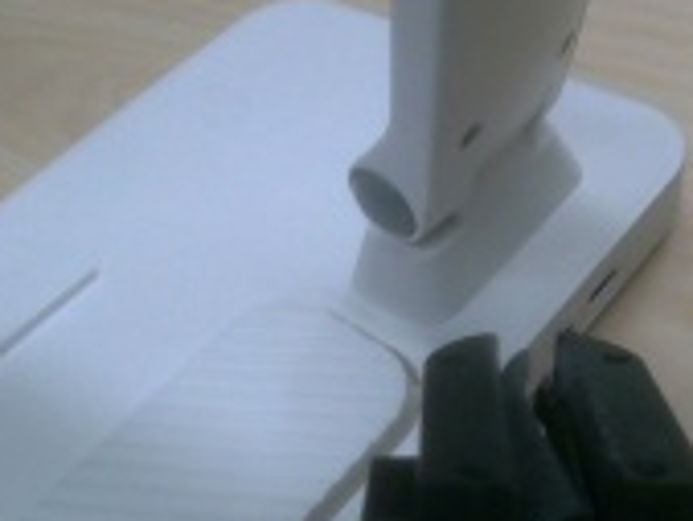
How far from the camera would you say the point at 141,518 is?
0.14 m

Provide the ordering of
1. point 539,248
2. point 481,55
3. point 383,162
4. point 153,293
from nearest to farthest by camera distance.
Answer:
point 481,55 < point 383,162 < point 539,248 < point 153,293

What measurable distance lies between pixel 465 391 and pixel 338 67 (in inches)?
5.41

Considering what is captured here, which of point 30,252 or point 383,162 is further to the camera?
point 30,252

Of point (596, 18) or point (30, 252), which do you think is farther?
point (596, 18)

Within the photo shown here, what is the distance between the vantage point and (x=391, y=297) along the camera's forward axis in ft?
0.50

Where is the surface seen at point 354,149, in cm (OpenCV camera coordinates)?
(0.2, -2.3, 19.1)

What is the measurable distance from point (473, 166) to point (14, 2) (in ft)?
0.68

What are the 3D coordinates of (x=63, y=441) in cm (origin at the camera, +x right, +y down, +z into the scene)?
(-4.8, 3.1, 15.8)

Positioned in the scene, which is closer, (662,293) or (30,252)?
(662,293)

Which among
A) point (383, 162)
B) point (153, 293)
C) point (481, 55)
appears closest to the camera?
point (481, 55)

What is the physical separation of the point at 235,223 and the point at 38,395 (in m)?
0.05

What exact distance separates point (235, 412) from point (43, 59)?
156mm

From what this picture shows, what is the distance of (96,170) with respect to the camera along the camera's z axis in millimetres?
206

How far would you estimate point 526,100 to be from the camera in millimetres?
128

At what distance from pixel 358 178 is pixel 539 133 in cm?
3.2

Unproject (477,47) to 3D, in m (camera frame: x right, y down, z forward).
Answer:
(0.016, -0.025, 0.108)

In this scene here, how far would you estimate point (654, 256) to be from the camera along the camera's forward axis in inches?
6.81

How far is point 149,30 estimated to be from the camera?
0.862 feet

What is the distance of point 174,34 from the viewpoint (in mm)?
259

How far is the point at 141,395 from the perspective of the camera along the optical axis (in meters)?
0.16

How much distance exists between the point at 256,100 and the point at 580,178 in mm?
82

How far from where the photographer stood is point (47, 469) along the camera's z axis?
6.08 inches
